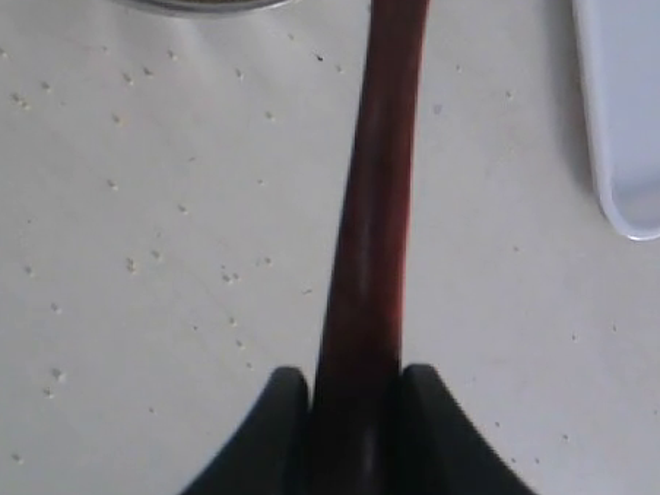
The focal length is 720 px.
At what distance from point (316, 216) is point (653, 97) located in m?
0.180

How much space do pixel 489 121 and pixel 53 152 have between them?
177mm

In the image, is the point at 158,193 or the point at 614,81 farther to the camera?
the point at 614,81

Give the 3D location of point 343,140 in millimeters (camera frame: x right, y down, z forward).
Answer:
(6, -43, 287)

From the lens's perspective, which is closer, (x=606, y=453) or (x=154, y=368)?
(x=154, y=368)

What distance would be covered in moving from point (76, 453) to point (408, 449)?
8.09 inches

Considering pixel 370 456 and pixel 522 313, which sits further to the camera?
pixel 522 313

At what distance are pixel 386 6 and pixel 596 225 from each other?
26.3cm

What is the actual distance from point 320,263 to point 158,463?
0.098 metres

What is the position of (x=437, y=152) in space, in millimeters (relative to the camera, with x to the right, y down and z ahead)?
(46, -40, 304)

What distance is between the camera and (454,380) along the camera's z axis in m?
0.329

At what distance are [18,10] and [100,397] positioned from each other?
13.6 cm

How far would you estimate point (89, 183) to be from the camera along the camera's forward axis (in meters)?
0.253

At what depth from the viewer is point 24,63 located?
239 millimetres

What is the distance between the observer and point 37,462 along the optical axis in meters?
0.264

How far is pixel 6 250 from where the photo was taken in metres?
0.247

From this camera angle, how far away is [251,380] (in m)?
0.290

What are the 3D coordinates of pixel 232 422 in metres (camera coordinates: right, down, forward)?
(-0.038, 0.069, 0.290)

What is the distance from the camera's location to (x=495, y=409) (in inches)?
13.40

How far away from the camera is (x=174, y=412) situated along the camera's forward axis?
0.280 m

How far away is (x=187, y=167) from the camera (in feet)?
0.869

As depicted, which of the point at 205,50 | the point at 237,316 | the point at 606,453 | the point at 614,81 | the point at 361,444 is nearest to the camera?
the point at 361,444

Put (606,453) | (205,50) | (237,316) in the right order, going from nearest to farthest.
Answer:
(205,50), (237,316), (606,453)
